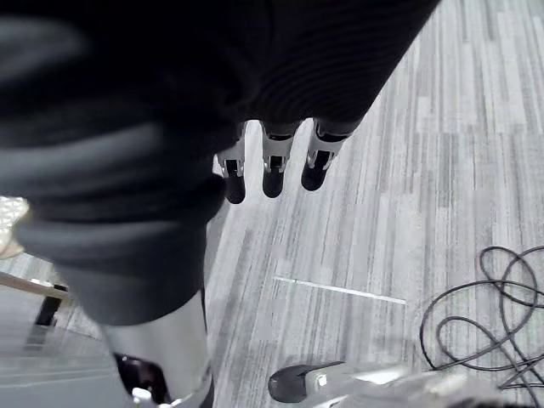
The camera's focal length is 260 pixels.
What is the distance between the camera and pixel x=26, y=250? -> 0.05 meters
In terms of distance to the camera, which is greater: pixel x=404, y=198 or pixel x=478, y=347? -> pixel x=404, y=198
Along the viewing direction, how far away is pixel x=438, y=139? -> 0.70 meters
delta depth pixel x=426, y=133 vs pixel x=297, y=104? -> 0.64 meters
what depth is pixel x=338, y=84 at -> 0.07 meters
Between pixel x=26, y=250 and pixel x=478, y=347, what's the distance? -> 0.72 meters
